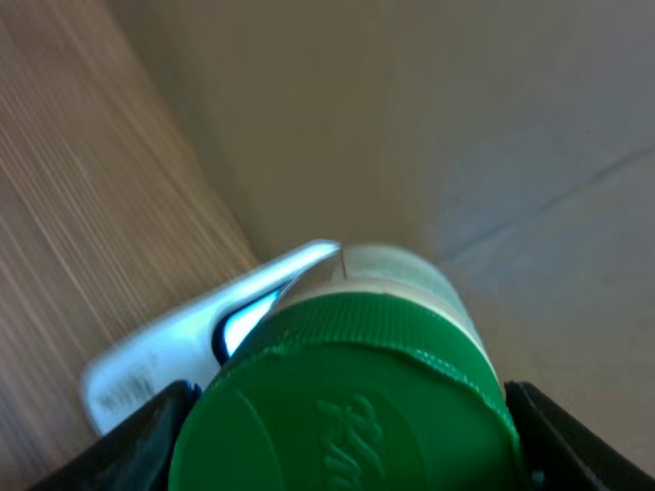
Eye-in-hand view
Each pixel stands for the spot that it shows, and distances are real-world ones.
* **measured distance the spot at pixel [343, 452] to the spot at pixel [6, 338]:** 18.3 cm
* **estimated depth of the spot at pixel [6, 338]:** 19.3 cm
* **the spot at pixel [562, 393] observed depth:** 24.9 cm
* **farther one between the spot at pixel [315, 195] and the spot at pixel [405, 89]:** the spot at pixel [315, 195]
